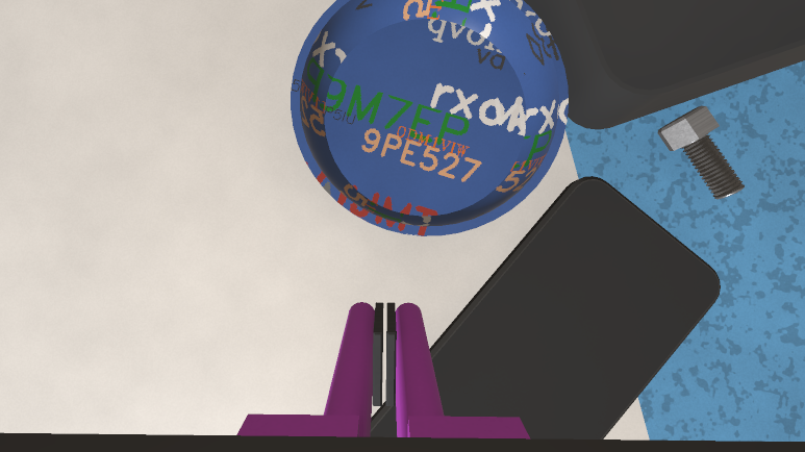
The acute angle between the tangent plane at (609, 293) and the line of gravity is 90 degrees.
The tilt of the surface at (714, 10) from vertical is 90 degrees.
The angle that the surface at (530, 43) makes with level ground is 79 degrees.
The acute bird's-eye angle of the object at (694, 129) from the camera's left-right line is 59 degrees.
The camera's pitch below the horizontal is 84 degrees.
